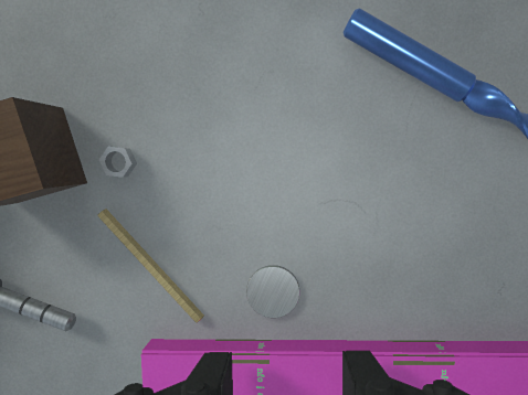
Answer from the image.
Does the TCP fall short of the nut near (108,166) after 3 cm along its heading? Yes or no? no
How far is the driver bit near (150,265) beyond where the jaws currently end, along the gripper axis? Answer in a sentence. The forward distance from the fingertips along the gripper's pointing direction to the driver bit near (150,265) is 1.7 cm.
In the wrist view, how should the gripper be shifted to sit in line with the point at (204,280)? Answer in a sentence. For the TCP to aim directly at the point at (204,280), the required in-plane correction is 2.9 cm left and 2.7 cm up.
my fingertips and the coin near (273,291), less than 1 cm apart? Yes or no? no
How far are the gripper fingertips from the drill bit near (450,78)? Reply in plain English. Straight-line range from the fingertips to the drill bit near (450,78): 10.6 cm.
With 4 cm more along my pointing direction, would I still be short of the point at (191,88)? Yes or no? no
